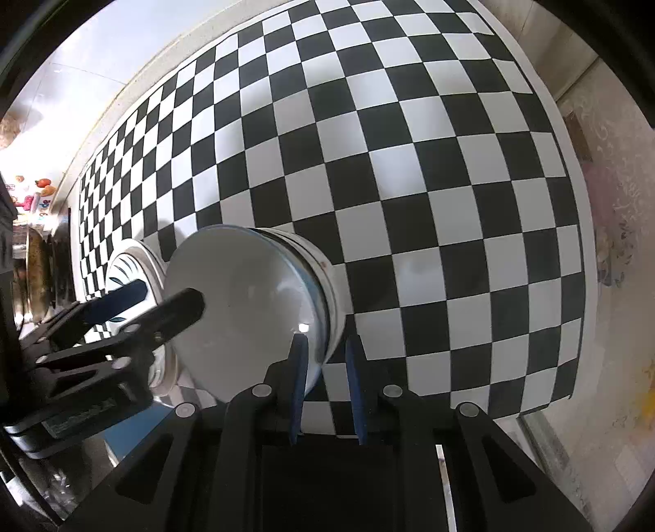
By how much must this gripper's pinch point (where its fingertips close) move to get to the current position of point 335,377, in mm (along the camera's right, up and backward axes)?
(6, -55, -90)

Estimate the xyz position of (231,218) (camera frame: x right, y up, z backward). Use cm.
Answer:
(-9.5, 5.8, -23.2)

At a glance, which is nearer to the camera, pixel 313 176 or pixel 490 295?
pixel 490 295

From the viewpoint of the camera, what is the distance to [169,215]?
0.853 ft

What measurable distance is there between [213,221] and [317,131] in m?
0.138

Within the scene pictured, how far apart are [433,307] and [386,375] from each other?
0.395 feet

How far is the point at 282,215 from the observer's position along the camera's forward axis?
0.709ft

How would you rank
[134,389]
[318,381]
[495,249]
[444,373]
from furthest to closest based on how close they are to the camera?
[318,381] → [444,373] → [495,249] → [134,389]

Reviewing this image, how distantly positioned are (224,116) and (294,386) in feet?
0.916

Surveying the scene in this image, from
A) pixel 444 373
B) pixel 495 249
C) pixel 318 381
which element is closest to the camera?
pixel 495 249

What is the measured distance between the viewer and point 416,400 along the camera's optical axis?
2.73 inches

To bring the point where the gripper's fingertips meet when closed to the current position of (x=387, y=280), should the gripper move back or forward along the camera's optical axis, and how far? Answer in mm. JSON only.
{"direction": "forward", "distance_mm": 67}

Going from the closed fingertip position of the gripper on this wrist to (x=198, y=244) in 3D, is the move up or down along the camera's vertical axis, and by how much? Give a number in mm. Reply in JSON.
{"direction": "up", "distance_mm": 55}

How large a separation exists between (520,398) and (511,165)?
8.32 inches

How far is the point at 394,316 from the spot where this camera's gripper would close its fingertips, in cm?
8.7

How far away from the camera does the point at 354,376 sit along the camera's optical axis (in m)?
0.088

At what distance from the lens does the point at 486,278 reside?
0.172m

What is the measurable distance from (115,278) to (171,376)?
17.4cm

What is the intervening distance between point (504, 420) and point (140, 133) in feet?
2.012

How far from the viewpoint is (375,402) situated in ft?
0.241

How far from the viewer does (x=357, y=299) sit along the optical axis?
0.205 meters

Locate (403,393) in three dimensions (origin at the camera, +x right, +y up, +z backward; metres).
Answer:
(0.025, -0.038, -0.074)

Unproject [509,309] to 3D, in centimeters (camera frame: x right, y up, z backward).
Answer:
(15.0, -2.7, -16.8)

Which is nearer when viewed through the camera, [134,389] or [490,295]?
[134,389]

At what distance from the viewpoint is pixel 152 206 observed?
0.270 m

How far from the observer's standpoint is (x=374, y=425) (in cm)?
6.5

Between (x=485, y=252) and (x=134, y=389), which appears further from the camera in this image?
(x=485, y=252)
